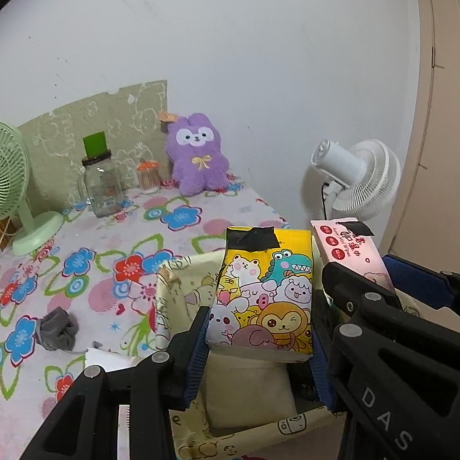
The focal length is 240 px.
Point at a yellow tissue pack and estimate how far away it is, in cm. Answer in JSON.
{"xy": [261, 309], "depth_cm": 10.7}
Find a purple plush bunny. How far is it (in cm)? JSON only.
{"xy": [192, 143], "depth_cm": 49.6}
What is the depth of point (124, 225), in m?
0.43
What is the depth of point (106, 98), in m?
0.41
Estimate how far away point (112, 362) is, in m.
0.20
